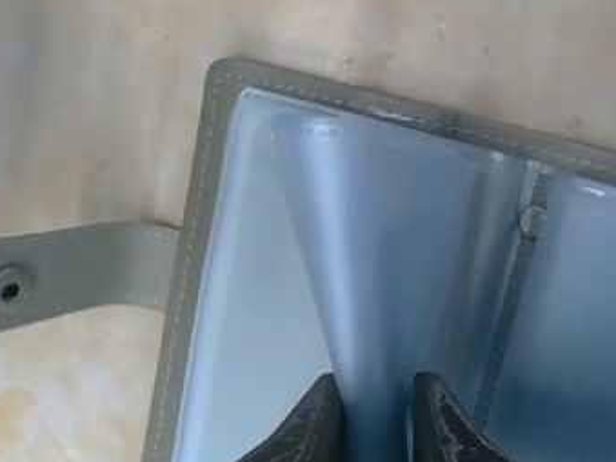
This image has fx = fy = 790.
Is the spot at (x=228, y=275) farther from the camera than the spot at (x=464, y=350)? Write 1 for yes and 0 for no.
1
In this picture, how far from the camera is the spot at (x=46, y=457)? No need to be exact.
About 223 millimetres.
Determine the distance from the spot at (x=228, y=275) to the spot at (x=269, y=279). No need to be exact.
Close to 12 millimetres.
